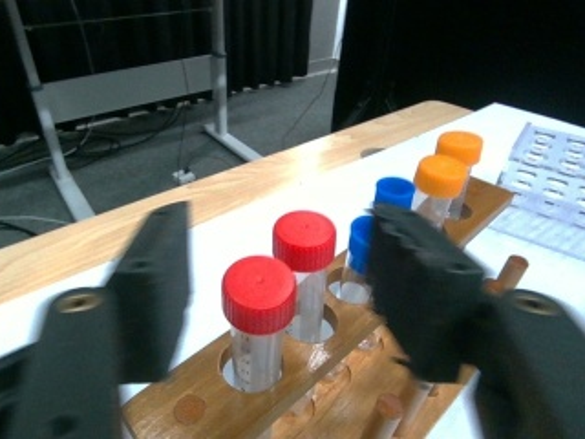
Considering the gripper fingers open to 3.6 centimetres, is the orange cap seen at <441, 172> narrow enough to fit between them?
yes

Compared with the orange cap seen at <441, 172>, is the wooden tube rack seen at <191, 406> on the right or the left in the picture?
left

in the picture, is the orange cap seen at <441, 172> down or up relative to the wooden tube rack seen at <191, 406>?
up

